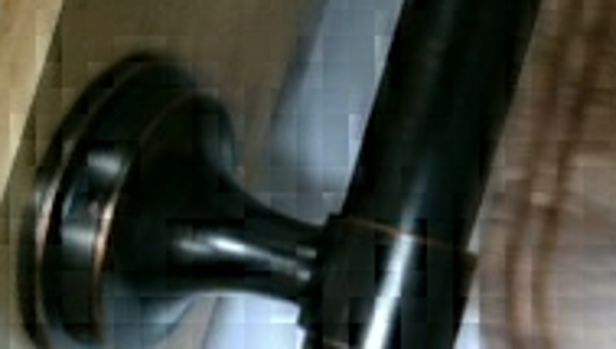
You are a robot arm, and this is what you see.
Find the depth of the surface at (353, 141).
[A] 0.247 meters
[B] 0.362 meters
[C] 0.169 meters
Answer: [A] 0.247 meters
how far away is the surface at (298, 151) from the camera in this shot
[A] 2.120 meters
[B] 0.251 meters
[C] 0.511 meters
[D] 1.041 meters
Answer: [B] 0.251 meters
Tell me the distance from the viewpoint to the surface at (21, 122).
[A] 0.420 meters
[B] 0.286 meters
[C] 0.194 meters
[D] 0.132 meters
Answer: [D] 0.132 meters
